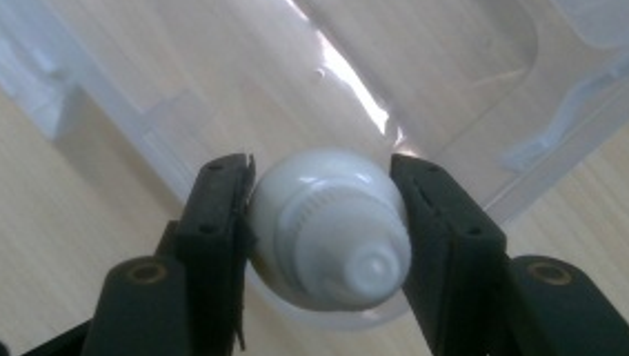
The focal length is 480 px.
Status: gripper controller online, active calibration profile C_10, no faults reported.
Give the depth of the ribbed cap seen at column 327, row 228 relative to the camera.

approx. 0.077 metres

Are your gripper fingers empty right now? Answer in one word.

No

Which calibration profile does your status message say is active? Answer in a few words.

Profile C_10

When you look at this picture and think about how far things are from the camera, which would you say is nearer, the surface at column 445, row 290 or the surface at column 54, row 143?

the surface at column 445, row 290

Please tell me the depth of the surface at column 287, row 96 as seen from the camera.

approx. 0.250 metres

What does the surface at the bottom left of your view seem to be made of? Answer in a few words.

Light-coloured wood or wood laminate

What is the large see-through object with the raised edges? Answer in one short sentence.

It is a clear plastic bin.

